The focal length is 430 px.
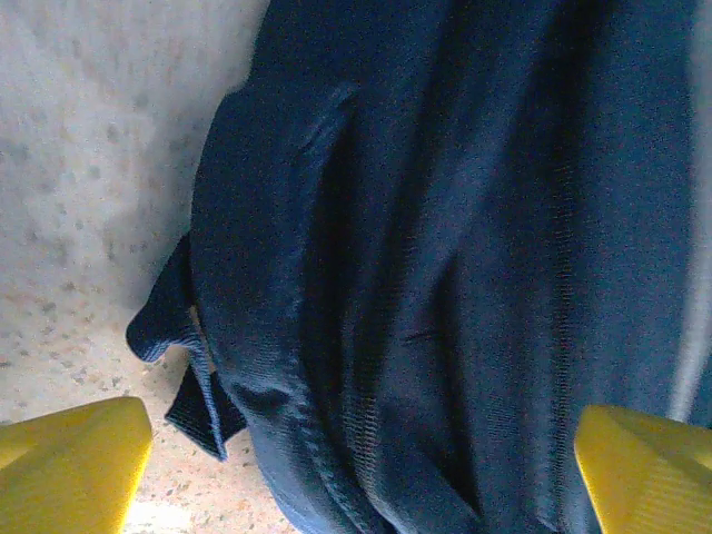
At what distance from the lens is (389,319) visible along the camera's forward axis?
0.107 m

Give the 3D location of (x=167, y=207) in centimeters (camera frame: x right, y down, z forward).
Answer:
(-5.5, -1.7, 12.7)

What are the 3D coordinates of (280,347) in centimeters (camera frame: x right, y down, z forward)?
(-1.7, 1.9, 10.1)

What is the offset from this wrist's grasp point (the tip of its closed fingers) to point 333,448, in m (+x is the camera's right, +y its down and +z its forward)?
(-0.007, 0.013, 0.020)

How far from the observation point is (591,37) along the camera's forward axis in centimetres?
11.7

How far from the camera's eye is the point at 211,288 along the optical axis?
0.346ft

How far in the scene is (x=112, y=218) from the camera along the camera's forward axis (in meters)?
0.119

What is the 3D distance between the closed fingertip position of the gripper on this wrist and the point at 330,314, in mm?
29

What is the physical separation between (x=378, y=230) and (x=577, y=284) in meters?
0.059

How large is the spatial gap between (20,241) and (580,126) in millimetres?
149

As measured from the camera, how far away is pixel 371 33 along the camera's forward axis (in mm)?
107

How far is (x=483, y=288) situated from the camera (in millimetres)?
120

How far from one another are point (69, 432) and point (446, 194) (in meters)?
0.090

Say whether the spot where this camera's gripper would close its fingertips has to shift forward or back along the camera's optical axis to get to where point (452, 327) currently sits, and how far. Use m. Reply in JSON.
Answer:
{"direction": "forward", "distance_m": 0.027}

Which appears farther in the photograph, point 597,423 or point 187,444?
point 187,444

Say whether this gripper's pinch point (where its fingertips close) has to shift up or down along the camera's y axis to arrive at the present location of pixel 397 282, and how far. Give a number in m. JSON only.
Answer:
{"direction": "up", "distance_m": 0.030}

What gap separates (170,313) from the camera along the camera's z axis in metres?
0.118

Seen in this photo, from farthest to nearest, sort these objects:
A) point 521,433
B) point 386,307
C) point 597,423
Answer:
point 521,433
point 386,307
point 597,423

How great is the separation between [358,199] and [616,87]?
81 millimetres

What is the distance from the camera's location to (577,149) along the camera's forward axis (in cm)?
11.7

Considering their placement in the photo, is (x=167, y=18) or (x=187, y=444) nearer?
(x=167, y=18)

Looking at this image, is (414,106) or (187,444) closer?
(414,106)

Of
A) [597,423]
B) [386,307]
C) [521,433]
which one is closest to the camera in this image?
[597,423]

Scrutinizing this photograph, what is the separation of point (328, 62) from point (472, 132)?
41mm

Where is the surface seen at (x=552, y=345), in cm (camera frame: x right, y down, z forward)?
(5.5, 2.2, 12.1)

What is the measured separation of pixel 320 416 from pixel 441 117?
8.0 centimetres

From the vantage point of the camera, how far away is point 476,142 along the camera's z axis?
0.343 ft
